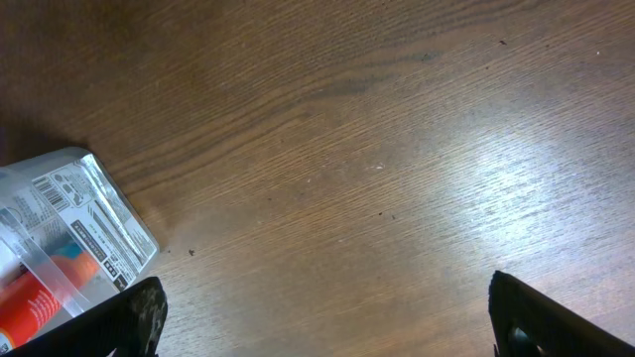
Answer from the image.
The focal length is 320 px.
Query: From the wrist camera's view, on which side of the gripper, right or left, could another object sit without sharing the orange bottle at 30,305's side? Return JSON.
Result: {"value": "right"}
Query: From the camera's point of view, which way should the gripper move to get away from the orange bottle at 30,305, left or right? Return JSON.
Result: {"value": "right"}
